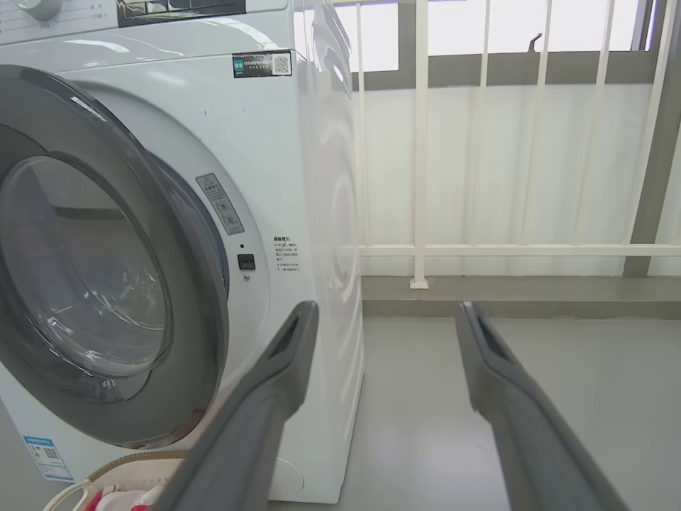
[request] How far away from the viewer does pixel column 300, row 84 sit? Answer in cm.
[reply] Maybe 41.1 centimeters.
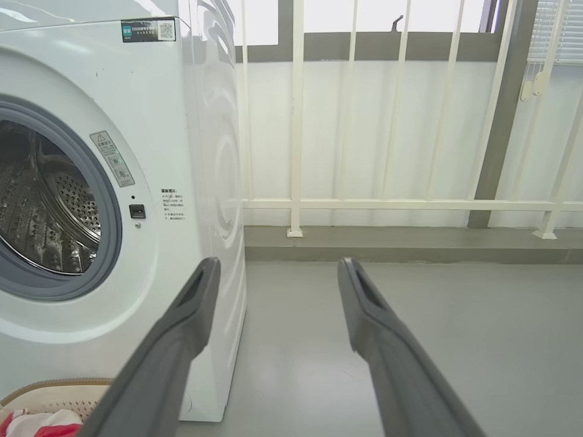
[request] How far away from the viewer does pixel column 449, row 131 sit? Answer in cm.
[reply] Maybe 142.3 centimeters.
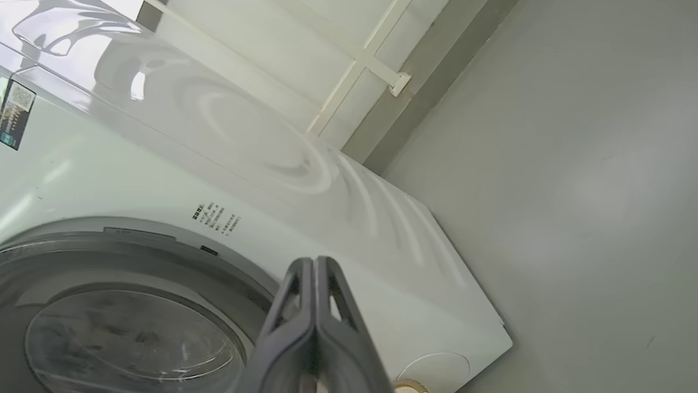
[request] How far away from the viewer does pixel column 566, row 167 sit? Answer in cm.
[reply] Maybe 71.8 centimeters.
